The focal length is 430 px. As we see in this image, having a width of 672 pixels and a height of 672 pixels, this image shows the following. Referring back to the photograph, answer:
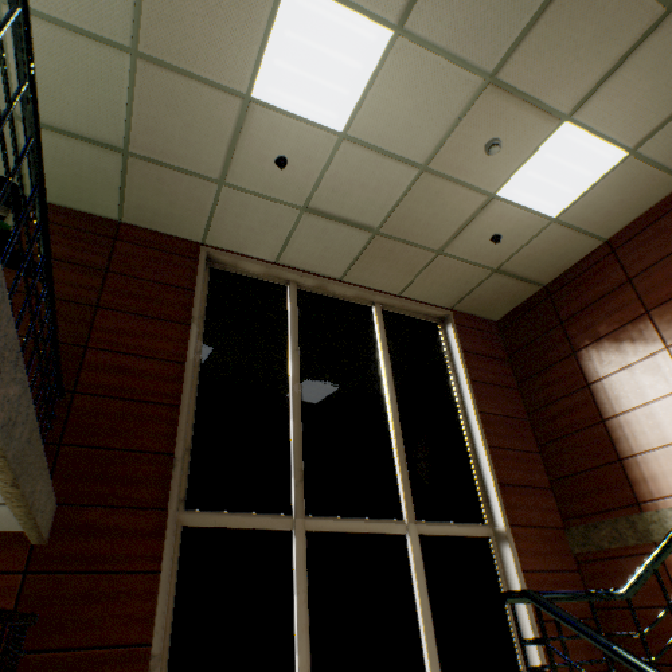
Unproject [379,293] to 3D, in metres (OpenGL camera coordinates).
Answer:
(0.62, 0.62, -6.53)

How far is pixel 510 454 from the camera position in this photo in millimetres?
6037

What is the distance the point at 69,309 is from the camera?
422 cm

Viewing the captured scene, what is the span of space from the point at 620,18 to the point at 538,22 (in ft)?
2.23

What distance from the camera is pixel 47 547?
315cm

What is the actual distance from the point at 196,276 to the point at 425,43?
10.9 ft

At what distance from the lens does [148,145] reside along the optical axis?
4.32 meters

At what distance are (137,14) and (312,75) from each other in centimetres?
149

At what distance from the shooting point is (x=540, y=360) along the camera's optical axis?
664 centimetres

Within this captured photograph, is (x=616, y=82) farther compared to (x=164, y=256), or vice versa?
(x=164, y=256)

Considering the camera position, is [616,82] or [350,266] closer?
[616,82]

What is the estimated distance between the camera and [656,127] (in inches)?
187

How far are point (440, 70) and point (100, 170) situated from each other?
354cm

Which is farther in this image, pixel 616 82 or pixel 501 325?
pixel 501 325

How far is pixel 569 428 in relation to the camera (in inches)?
237

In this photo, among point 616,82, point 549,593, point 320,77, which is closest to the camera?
point 549,593

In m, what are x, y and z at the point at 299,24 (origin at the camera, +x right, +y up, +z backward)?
(-0.32, 2.56, -3.61)

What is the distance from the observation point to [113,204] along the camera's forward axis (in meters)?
4.86

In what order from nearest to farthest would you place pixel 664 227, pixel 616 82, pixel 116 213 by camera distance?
pixel 616 82 < pixel 116 213 < pixel 664 227

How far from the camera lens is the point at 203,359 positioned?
15.8 ft

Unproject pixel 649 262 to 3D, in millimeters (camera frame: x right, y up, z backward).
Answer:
(3782, 878, -5577)

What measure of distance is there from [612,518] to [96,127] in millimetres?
7118

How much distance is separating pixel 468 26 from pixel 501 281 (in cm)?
366
